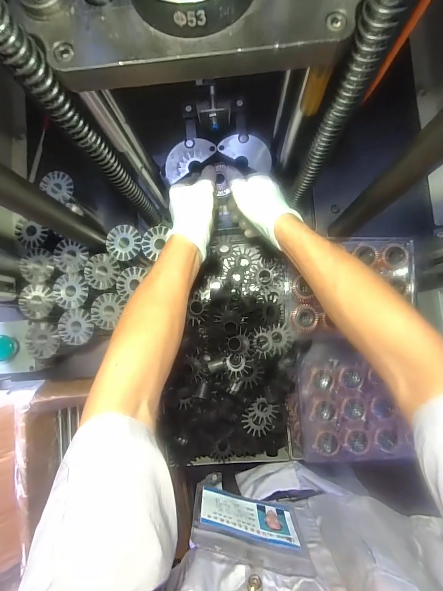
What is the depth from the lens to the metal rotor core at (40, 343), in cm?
47.1
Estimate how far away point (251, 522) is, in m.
0.281
